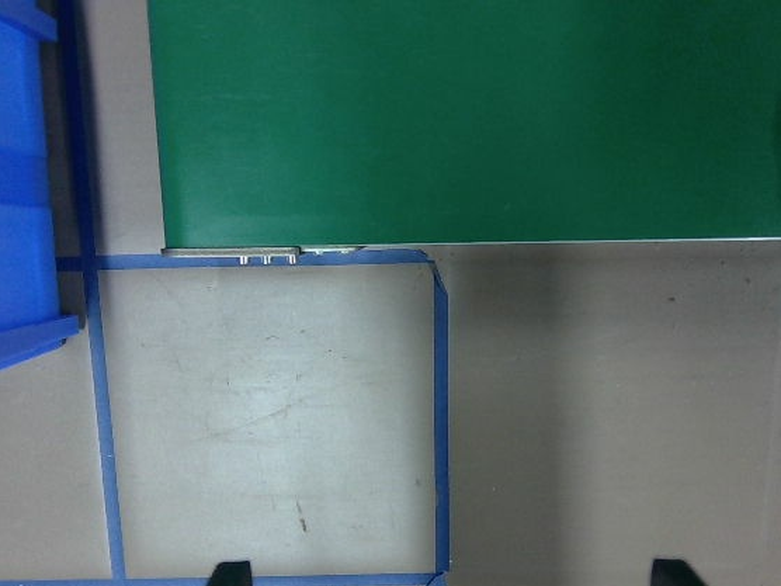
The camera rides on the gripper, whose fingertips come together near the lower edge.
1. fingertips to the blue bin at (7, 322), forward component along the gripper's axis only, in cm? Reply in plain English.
Ignoring sideways offset, the blue bin at (7, 322) is ahead of the fingertips along the gripper's pointing direction by 23 cm.
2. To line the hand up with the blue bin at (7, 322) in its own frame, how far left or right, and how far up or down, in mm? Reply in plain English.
The in-plane displacement from the gripper axis to the blue bin at (7, 322) amounts to 251 mm left and 42 mm up.
